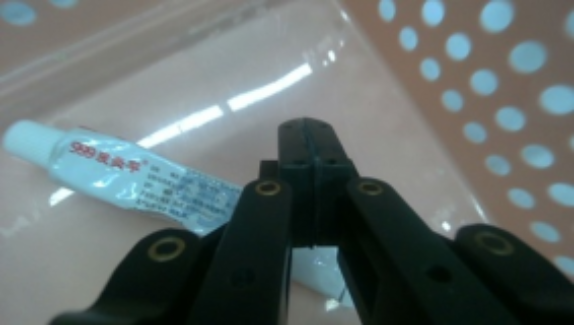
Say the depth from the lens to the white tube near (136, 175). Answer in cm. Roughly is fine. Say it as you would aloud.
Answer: ten centimetres
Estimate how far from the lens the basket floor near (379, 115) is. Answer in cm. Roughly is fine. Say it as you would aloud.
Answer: thirteen centimetres
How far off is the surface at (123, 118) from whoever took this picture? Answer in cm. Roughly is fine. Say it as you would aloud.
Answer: twelve centimetres
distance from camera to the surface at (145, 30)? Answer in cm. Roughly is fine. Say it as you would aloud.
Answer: twelve centimetres
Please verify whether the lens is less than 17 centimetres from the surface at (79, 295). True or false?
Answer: true
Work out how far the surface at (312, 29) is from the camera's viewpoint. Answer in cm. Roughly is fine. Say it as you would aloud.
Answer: fourteen centimetres
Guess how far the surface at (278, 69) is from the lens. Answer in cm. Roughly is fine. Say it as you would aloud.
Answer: thirteen centimetres
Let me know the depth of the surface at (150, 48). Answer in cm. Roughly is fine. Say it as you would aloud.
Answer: thirteen centimetres
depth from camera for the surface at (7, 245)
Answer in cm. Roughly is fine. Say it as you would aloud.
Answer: eleven centimetres
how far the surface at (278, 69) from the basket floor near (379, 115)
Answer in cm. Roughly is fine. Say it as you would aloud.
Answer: five centimetres
